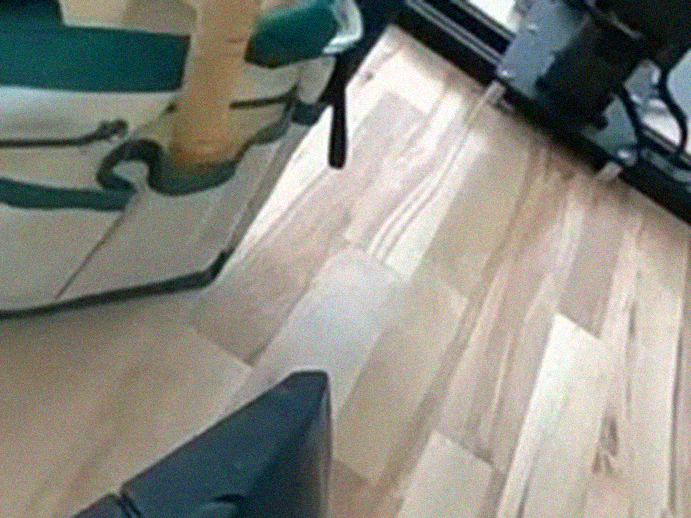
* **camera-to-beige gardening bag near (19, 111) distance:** 12.1 in
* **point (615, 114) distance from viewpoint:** 30.1 in
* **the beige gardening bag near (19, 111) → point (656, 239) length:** 20.9 in
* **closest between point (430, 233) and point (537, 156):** point (430, 233)
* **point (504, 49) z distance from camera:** 30.7 in
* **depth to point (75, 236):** 13.7 in
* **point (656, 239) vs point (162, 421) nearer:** point (162, 421)
